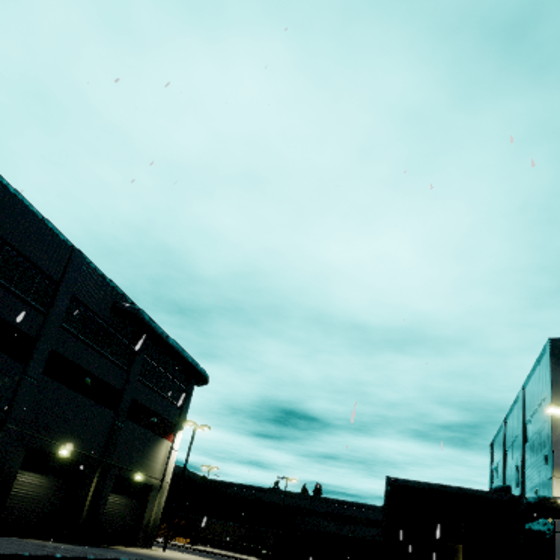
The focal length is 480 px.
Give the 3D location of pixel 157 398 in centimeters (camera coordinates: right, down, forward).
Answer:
(-906, 899, 3464)

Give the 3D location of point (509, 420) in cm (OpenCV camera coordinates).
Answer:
(1841, 1153, 3710)

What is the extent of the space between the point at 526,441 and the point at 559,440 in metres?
8.22

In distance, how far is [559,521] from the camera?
68.4 ft

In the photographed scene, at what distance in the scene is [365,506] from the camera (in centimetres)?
7384

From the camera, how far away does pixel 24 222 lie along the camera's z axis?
2412cm

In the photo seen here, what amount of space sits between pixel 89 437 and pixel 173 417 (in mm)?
9736

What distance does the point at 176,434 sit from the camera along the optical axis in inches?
1448

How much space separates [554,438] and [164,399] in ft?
84.8

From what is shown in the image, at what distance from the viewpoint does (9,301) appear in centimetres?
2298

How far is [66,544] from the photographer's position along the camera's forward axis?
78.9ft

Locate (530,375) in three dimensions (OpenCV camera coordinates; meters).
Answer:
(16.09, 6.37, 30.18)

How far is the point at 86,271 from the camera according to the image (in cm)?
2808

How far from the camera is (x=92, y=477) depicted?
27749mm

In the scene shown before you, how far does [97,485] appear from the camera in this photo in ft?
91.2
